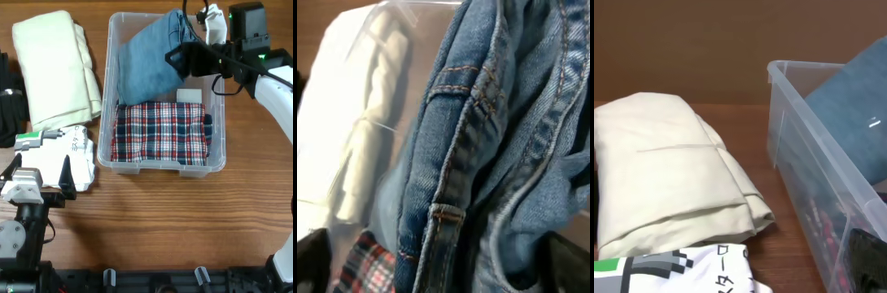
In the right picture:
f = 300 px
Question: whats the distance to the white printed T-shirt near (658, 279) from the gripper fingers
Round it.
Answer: Distance is 16cm.

